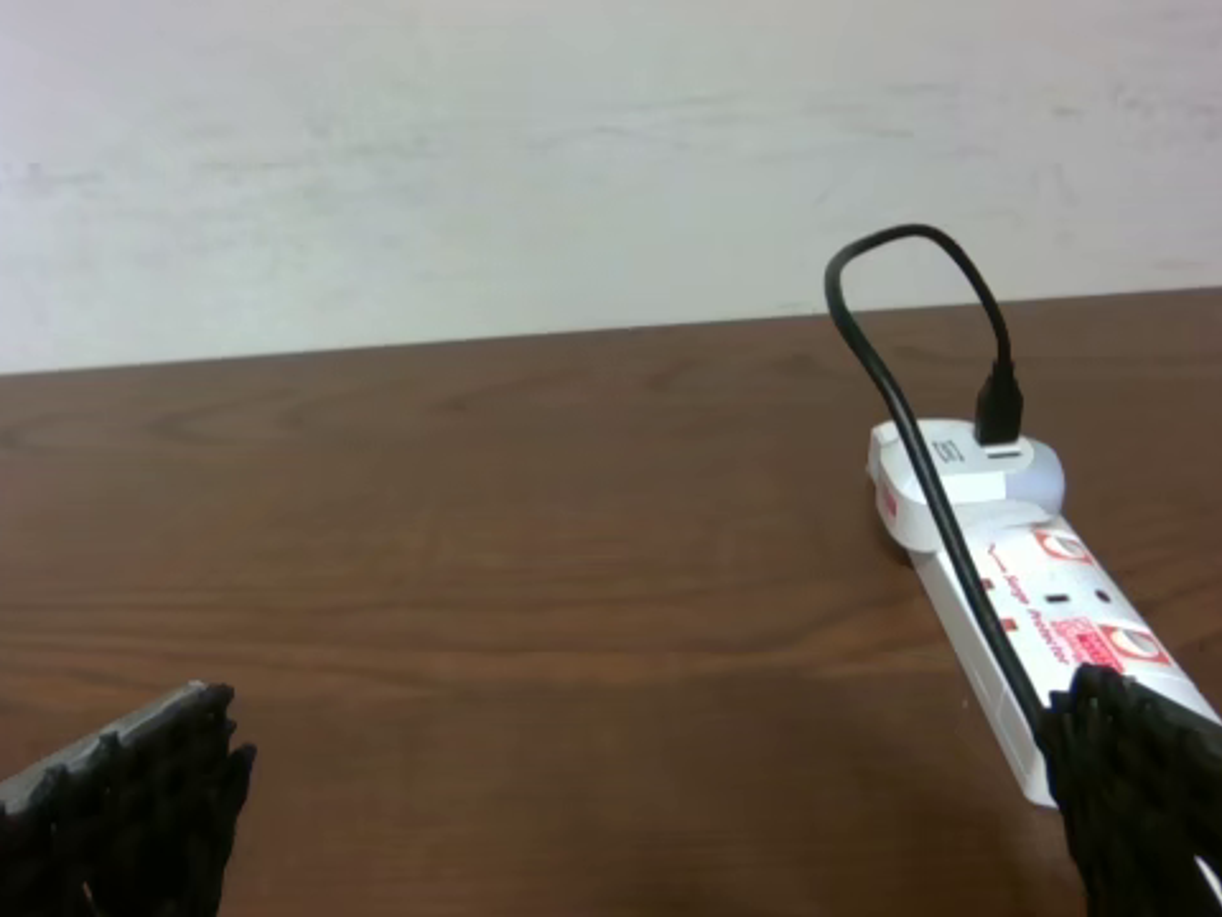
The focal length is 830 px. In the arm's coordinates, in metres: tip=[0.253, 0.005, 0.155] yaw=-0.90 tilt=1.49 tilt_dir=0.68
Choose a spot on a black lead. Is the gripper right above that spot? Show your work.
Black lead: pixel (999, 403)
Going straight down, the gripper lands: below the picture
Error right in the picture ≈ 0.141 m
Error up in the picture ≈ 0.233 m
Picture right, in the arm's axes = (cos(yaw), sin(yaw)) = (cos(-0.90), sin(-0.90)) = (0.622, -0.783)
Picture up, in the arm's axes = (-sin(yaw), cos(yaw)) = (0.783, 0.622)
Move = error right * picture right + error up * picture up = 0.141 * (0.622, -0.783) + 0.233 * (0.783, 0.622) = (0.270, 0.035) m
New position = tip + move = (0.253, 0.005) + (0.270, 0.035) = (0.523, 0.040) m
Length of the move = sqrt(0.270^2 + 0.035^2) = 0.272 m
Lined up (within 0.02 m)? 0.272 >= 0.02, so no
